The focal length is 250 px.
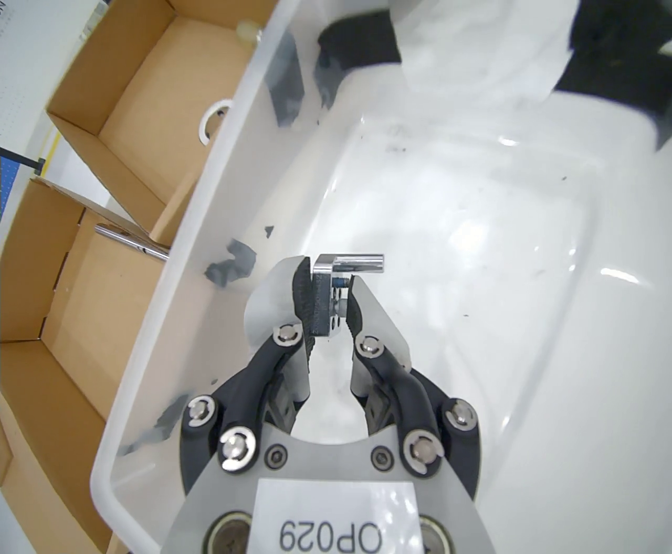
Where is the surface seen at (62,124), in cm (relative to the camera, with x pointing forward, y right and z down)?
(27.0, -31.6, -19.0)

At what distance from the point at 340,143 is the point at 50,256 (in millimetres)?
380

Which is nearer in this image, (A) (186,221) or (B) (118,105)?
(A) (186,221)

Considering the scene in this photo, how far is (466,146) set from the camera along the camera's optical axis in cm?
16.9

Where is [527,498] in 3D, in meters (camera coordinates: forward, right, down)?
(0.132, 0.118, 0.126)

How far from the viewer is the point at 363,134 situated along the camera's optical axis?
195mm

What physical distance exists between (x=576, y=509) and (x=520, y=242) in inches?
6.32

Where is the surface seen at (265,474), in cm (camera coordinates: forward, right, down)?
(5.5, -1.3, 4.3)

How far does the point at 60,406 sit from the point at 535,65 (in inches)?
20.20

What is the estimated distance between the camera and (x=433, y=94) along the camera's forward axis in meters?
0.18

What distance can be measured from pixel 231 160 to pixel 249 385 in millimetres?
103

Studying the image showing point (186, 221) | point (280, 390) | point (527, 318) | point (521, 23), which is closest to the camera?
point (280, 390)

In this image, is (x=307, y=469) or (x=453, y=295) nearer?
(x=307, y=469)

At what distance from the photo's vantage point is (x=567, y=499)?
0.411 feet

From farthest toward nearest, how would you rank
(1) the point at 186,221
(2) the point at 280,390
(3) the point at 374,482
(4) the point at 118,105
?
(4) the point at 118,105 → (1) the point at 186,221 → (2) the point at 280,390 → (3) the point at 374,482

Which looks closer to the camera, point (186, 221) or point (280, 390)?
point (280, 390)

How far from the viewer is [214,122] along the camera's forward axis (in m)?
0.24

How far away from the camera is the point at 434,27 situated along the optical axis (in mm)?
187

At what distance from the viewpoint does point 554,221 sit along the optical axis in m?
0.15

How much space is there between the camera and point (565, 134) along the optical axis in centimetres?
15.0

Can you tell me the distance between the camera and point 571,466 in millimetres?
128

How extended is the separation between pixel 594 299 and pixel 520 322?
4.3 centimetres

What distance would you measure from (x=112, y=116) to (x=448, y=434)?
1.593 ft
